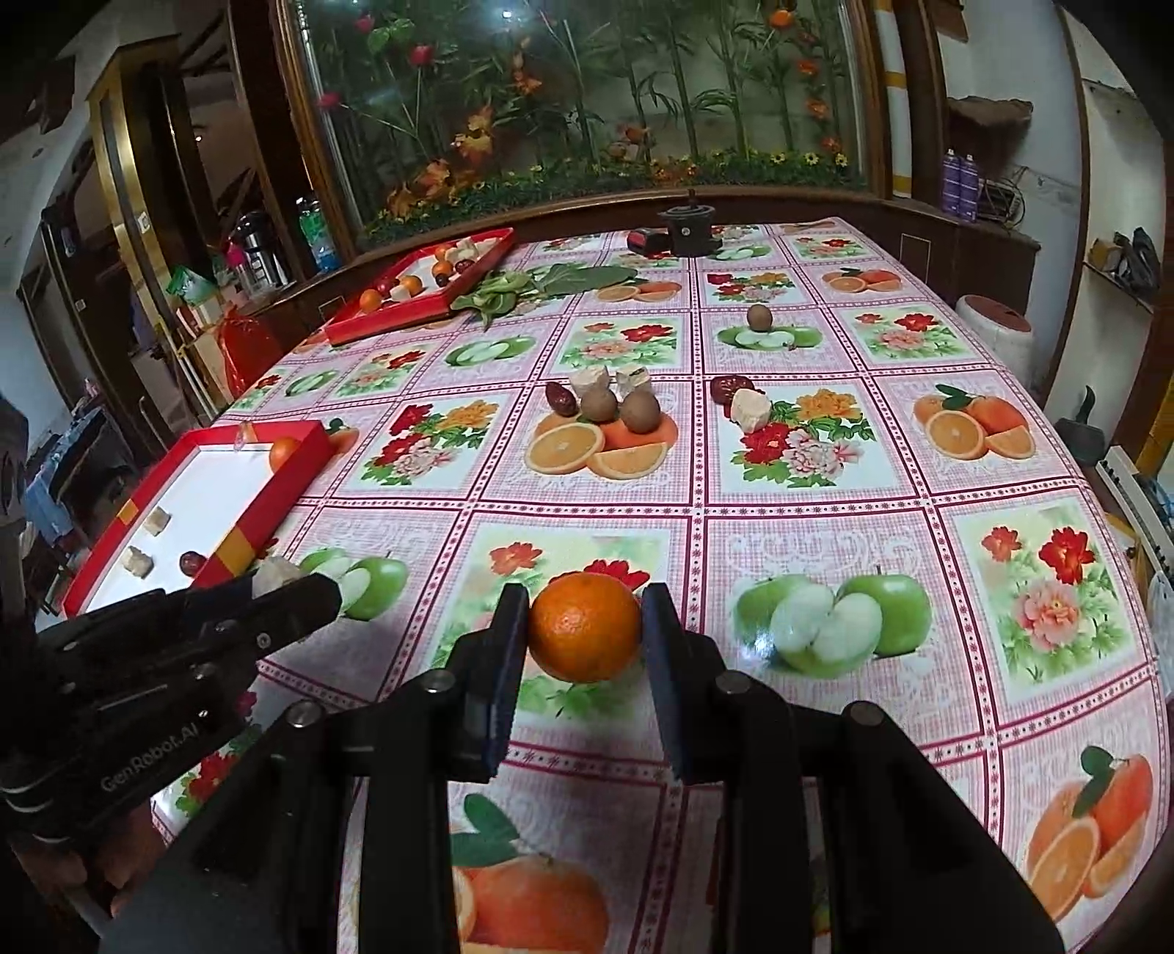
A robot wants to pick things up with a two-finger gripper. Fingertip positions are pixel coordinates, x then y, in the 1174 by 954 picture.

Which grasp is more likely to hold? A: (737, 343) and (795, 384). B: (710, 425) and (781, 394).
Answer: B

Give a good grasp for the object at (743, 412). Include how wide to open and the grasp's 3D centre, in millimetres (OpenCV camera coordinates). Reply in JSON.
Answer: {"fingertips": [[711, 417], [773, 395]], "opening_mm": 45, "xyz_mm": [92, -44, 242]}

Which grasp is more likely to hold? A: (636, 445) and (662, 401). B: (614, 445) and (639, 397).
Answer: A

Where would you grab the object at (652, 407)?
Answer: [[612, 440], [666, 401]]

